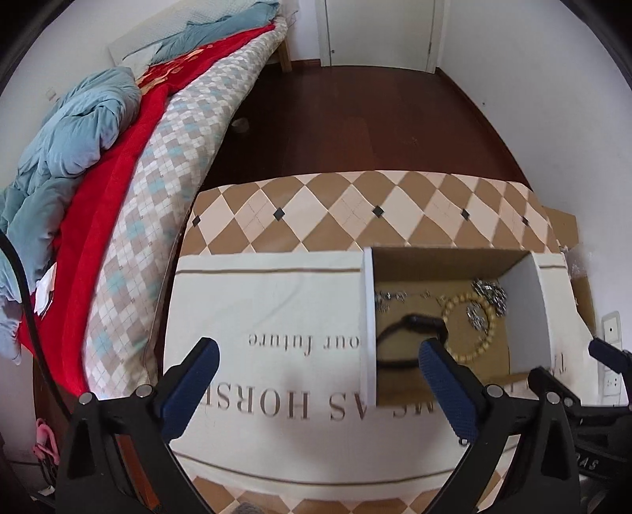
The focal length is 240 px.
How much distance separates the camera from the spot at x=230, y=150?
103.3 centimeters
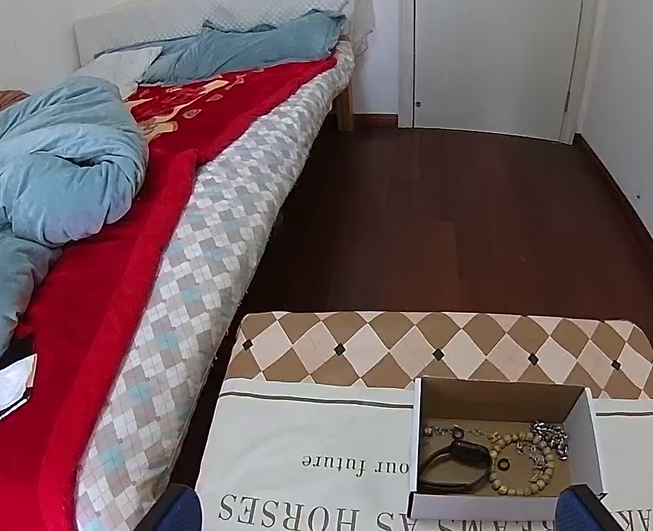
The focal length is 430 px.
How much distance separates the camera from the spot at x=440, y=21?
179.3 centimeters
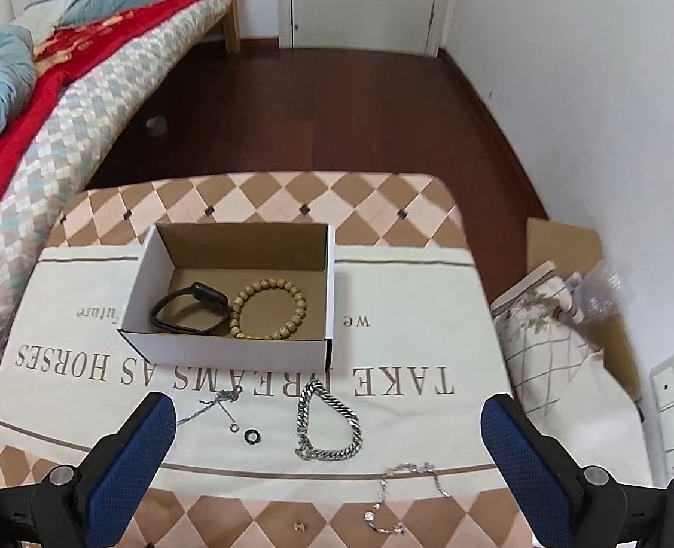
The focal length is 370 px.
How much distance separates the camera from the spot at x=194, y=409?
30.1 centimeters
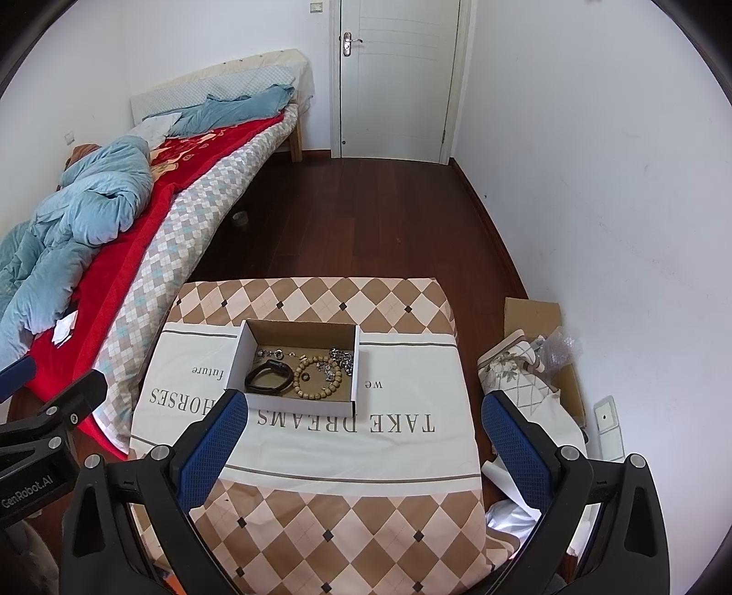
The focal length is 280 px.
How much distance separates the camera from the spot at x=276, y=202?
157.1 centimeters
